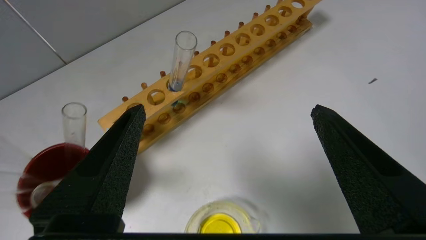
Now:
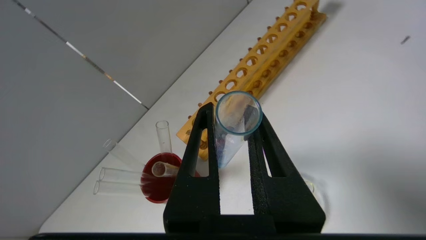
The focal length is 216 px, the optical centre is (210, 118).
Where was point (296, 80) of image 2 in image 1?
[264, 87]
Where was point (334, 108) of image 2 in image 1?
[295, 132]
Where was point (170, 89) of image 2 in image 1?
[106, 45]
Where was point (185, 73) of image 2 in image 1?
[132, 31]
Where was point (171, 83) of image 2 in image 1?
[109, 39]
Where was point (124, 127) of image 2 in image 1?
[17, 79]
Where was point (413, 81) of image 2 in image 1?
[370, 126]
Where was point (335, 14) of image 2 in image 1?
[320, 28]
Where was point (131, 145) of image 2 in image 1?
[25, 108]
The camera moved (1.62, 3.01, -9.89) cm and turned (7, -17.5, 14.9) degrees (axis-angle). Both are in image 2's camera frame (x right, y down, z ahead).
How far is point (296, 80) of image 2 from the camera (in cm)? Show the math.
Match in image 1: (264, 87)
Lens distortion: small
Corrected for the turn = (264, 87) rotated by (-7, 17.5, -14.9) degrees = (332, 88)
Disparity in x = 332 − 296 = 36 px
Pixels from centre = 332 − 210 = 122 px
Depth = (focal length × move right − pixels from centre × move ahead) / disparity = (216 × 1.62 − 122 × (-9.89)) / 36 = (349.92 − (-1206.58)) / 36 = 1556.5 / 36 = 43.2 cm
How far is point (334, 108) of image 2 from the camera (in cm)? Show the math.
Match in image 1: (295, 132)
Lens distortion: small
Corrected for the turn = (295, 132) rotated by (-7, 17.5, -14.9) degrees = (390, 127)
Disparity in x = 390 − 334 = 56 px
Pixels from centre = 390 − 210 = 180 px
Depth = (focal length × move right − pixels from centre × move ahead) / disparity = (216 × 1.62 − 180 × (-9.89)) / 56 = (349.92 − (-1780.2)) / 56 = 2130.12 / 56 = 38.0 cm
